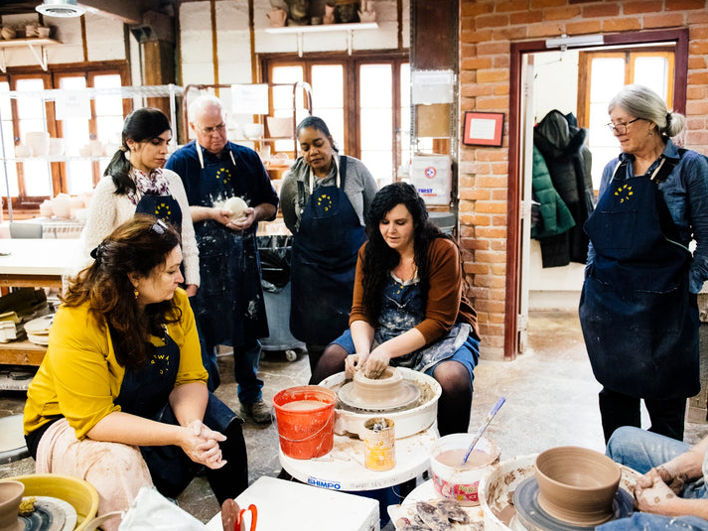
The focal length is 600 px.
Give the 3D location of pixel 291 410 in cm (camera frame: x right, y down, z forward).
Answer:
(-19, 44, 185)

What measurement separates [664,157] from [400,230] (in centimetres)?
113

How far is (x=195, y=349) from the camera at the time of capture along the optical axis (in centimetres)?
226

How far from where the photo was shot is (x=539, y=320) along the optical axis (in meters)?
5.80

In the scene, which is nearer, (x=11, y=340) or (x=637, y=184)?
(x=637, y=184)

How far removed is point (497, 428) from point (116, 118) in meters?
7.03

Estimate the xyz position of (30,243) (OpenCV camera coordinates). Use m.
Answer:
(-2.55, -0.17, 4.81)

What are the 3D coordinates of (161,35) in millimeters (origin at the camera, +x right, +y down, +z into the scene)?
(-2420, -2902, 7573)

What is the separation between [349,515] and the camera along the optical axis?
1.69 metres

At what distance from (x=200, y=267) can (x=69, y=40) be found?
6404 millimetres

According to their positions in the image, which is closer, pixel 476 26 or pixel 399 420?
pixel 399 420

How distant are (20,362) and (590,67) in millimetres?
5732

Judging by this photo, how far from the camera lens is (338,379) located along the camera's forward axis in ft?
7.94

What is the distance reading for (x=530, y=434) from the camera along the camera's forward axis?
3413 millimetres

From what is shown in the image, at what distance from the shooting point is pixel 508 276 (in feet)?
14.5

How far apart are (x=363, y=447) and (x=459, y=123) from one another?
3063 mm

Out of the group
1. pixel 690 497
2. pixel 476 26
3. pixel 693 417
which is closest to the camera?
pixel 690 497

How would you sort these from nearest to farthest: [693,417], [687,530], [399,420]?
[687,530], [399,420], [693,417]

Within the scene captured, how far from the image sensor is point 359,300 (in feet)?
9.28

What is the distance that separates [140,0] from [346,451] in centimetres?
696

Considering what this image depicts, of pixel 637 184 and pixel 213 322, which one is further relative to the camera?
pixel 213 322

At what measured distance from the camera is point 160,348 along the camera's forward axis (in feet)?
6.95

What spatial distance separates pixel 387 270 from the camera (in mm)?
2810
